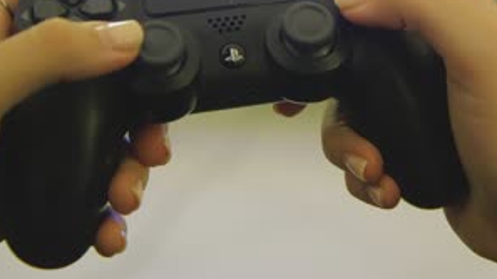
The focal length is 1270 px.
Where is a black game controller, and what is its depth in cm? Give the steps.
Pixel: (215, 69)
Edges: (4, 122), (415, 35)
Size in pixels = sqrt((415 - 4)**2 + (122 - 35)**2) = 420 px
Real size ~ 13.9 cm
Depth = focal length * real size / size in pixels = 1270 * 13.9 / 420 = 42.0 cm
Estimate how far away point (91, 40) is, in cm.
38.5
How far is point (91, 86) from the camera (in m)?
0.40
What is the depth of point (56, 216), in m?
0.40
